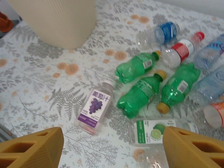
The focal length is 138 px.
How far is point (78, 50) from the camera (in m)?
0.505
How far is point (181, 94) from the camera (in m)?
0.342
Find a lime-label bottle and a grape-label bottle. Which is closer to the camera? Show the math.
Lime-label bottle: pixel (154, 131), depth ≈ 32.3 cm
Grape-label bottle: pixel (94, 111), depth ≈ 35.7 cm
Depths: 32.3 < 35.7
Closer: lime-label bottle
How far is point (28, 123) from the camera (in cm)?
40.3
